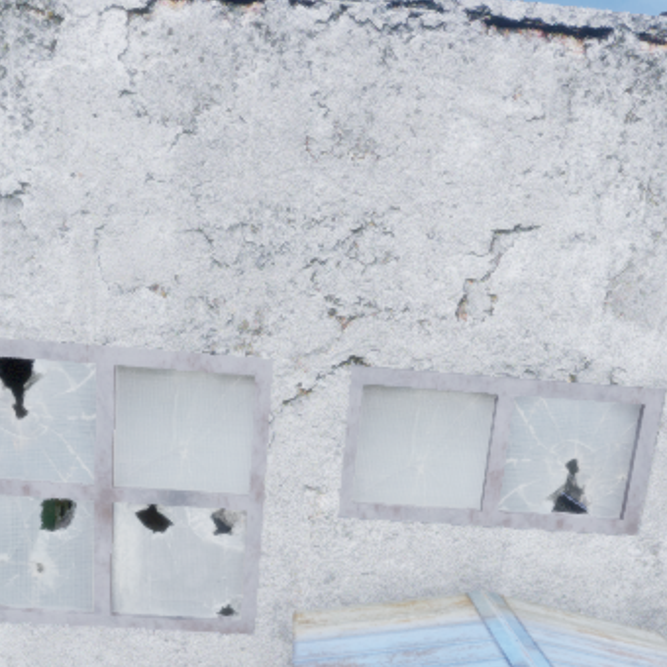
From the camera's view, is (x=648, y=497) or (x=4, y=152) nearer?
(x=4, y=152)

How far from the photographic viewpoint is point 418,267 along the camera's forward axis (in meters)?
5.23

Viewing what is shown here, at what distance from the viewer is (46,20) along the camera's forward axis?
4.95 m

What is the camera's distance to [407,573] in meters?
5.34

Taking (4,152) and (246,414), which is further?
(246,414)

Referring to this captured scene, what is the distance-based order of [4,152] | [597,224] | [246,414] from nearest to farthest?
[4,152] → [597,224] → [246,414]

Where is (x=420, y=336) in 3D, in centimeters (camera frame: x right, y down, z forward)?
(71, 6, 525)

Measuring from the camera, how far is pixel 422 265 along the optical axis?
5232 mm

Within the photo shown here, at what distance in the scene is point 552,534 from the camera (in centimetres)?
542

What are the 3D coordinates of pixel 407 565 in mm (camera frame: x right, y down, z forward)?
(654, 2074, 5339)

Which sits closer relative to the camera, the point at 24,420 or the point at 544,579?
the point at 544,579

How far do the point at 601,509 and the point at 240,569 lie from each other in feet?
23.4

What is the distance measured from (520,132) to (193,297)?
287 cm

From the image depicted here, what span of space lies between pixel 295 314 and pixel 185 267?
94 centimetres

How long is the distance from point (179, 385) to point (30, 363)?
847cm

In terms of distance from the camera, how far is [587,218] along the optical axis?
5312mm

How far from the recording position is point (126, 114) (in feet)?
16.5

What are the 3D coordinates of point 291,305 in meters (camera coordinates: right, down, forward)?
(-0.35, -0.20, 5.17)

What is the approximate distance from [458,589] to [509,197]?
3354 mm

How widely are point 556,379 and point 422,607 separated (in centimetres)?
225

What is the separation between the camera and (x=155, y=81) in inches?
198

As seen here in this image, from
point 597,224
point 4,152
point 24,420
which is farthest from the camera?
point 24,420

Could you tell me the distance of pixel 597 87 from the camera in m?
5.27
